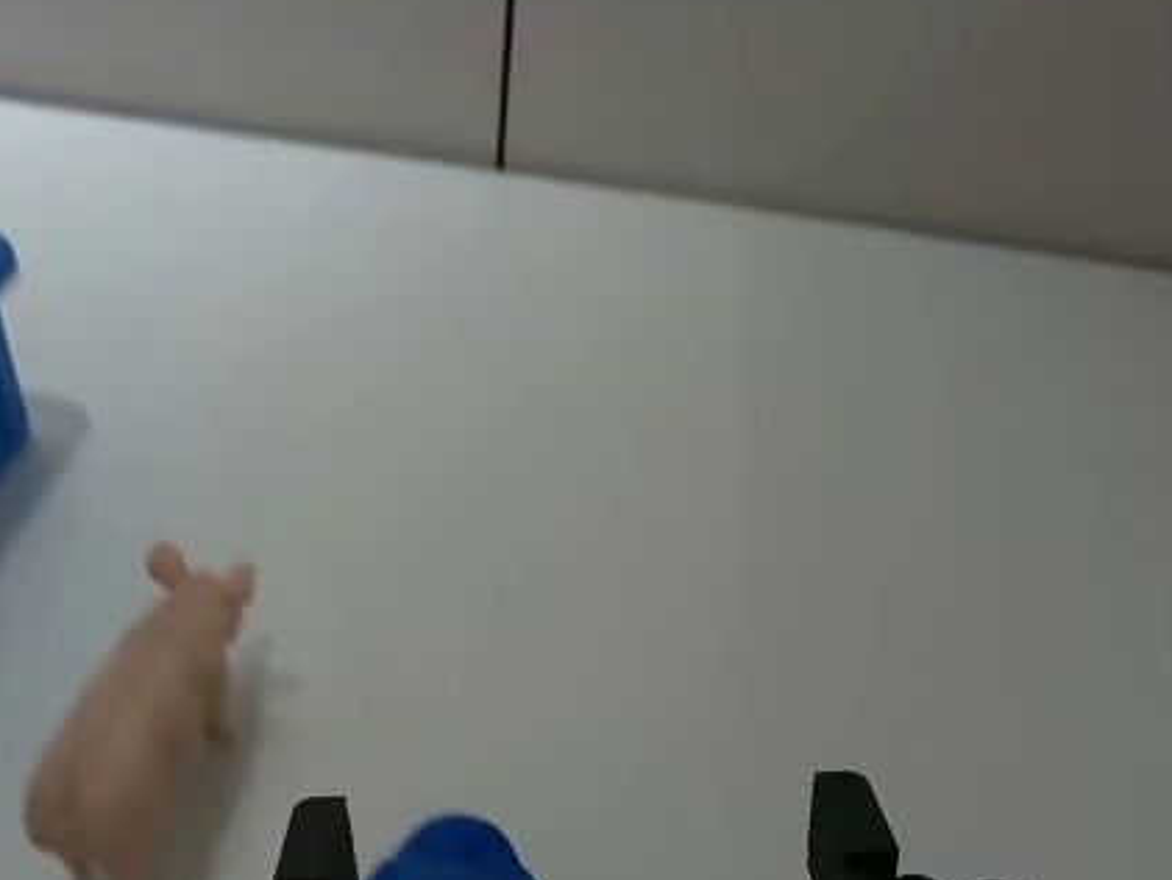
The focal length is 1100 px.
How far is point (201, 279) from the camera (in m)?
0.476
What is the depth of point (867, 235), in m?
0.559
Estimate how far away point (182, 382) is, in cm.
42.6
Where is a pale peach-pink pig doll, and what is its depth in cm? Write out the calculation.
Location: (148, 714)
Endpoints: (82, 697), (202, 748)
Size in the image = √((202 − 82)² + (748 − 697)²) = 130 px
Physical size ≈ 3.1 cm
Distance from the camera = focal length × physical size / size in the image = 1100 × 3.1 / 130 = 26.2 cm
